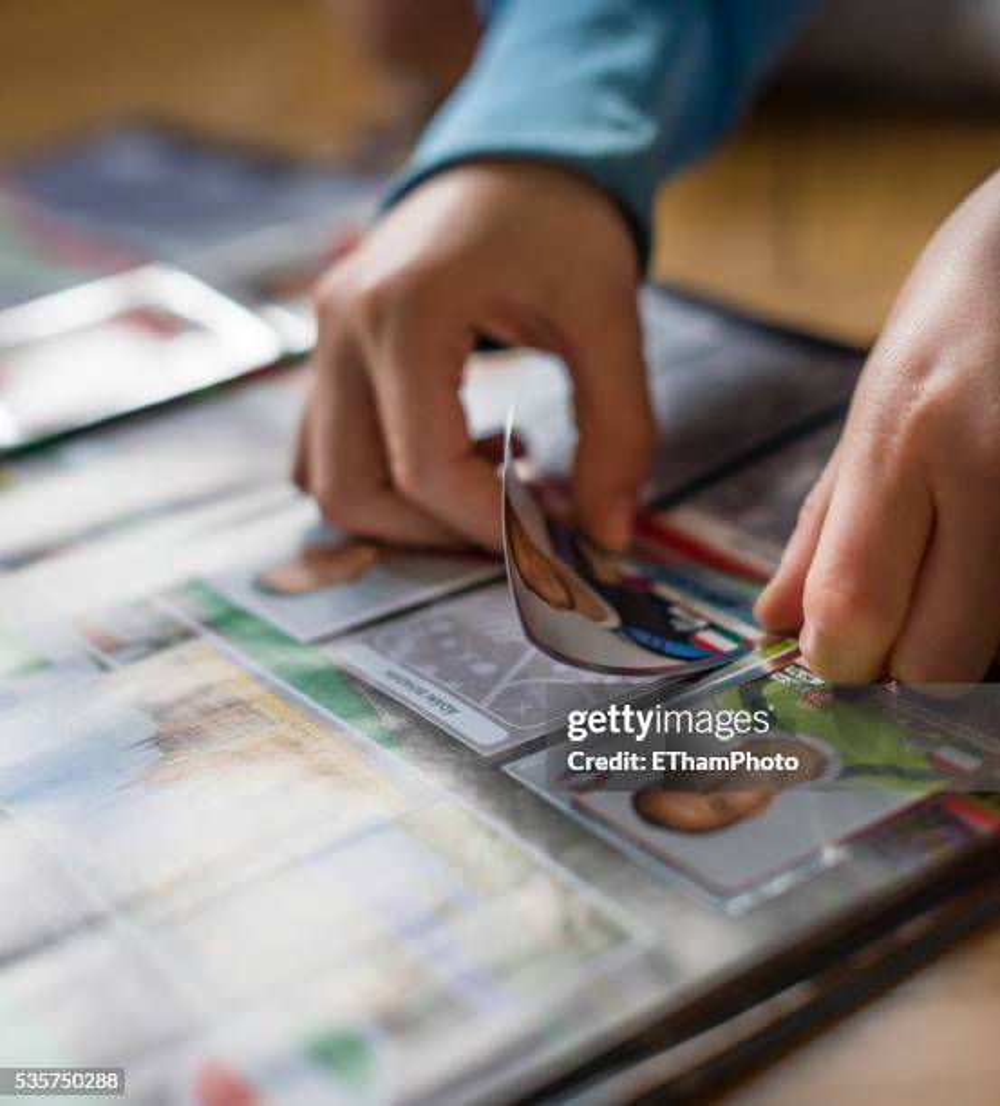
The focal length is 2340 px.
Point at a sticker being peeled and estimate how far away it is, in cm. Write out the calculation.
Pixel: (608, 599)
Edge pixels: (505, 539), (722, 664)
Size in the image = √((722 − 505)² + (664 − 539)²) = 250 px
True size ≈ 5.1 cm
Distance from the camera = focal length × true size ÷ size in the image = 2340 × 5.1 ÷ 250 = 47.7 cm
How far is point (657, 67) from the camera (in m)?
0.61
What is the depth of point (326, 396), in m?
0.53
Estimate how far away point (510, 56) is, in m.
0.61
